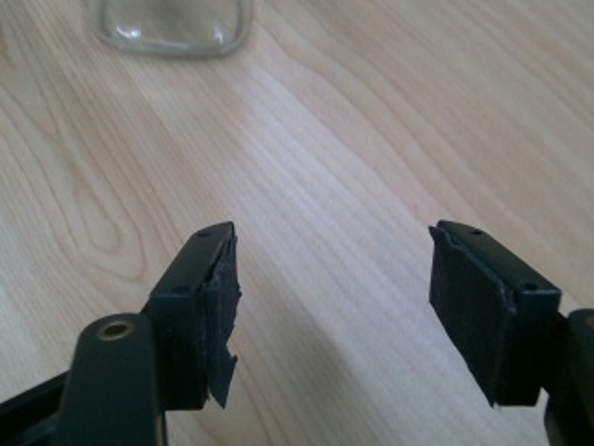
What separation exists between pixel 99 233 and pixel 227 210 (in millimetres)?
46

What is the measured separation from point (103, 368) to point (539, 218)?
0.586ft

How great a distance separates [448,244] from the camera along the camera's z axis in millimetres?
89

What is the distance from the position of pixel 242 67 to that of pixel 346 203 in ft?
0.27

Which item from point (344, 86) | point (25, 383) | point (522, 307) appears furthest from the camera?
point (344, 86)

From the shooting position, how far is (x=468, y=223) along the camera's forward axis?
168mm

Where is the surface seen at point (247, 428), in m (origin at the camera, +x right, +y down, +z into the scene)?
(-0.015, 0.064, 0.125)

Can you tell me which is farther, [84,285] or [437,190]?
[437,190]

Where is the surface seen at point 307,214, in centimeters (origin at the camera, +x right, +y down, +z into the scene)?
(0.4, -0.3, 15.9)

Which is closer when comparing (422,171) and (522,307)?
(522,307)

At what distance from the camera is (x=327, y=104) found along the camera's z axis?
0.18m

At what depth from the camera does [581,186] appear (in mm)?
185

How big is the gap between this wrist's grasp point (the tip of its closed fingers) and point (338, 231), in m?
0.05

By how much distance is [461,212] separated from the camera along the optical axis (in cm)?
17.0

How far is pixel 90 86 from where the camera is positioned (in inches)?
6.68

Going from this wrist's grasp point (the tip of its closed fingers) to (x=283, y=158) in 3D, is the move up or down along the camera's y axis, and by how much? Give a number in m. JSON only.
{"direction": "up", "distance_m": 0.033}

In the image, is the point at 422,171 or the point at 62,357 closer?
the point at 62,357

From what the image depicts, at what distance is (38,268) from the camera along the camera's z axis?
13.6 centimetres

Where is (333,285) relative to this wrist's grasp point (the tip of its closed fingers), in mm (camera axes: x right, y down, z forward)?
(3, 16, 36)

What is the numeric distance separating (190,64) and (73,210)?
8.3 centimetres

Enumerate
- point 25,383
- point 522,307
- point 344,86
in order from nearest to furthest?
1. point 522,307
2. point 25,383
3. point 344,86

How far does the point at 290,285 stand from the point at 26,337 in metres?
0.09

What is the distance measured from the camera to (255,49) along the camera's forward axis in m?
0.19

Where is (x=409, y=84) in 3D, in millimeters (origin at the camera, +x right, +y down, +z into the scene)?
(55, -68, 197)

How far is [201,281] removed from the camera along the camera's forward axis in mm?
73

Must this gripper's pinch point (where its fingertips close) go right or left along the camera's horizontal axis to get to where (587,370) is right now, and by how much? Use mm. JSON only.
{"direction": "right", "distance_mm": 31}
